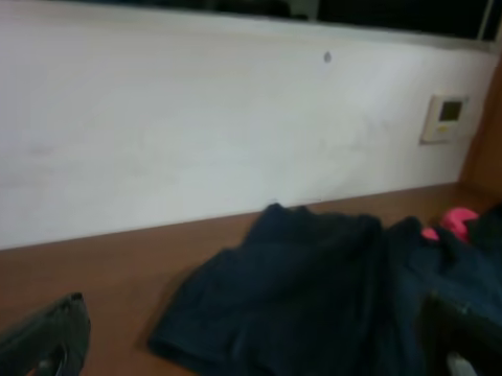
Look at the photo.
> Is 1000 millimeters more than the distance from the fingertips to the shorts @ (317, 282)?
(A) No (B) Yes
B
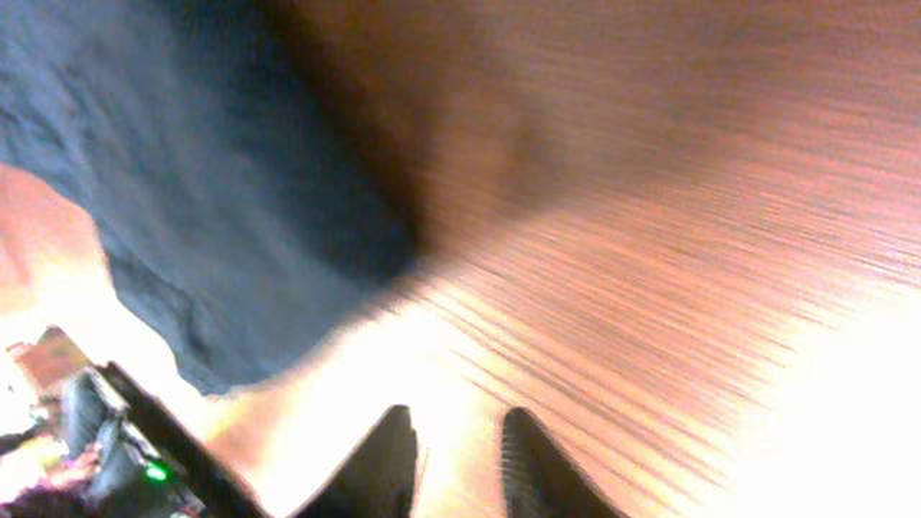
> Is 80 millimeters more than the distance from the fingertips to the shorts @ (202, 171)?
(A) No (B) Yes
A
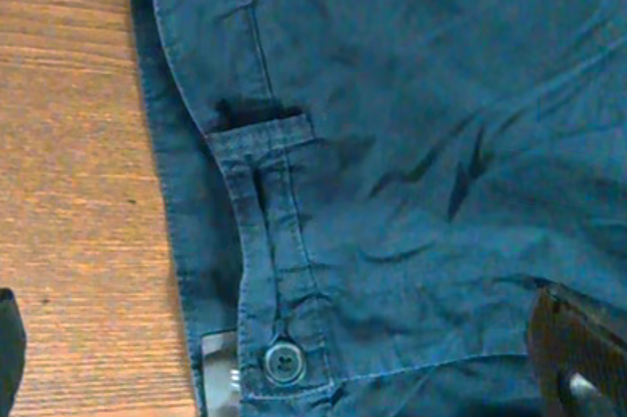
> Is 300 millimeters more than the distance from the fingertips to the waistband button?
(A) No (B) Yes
B
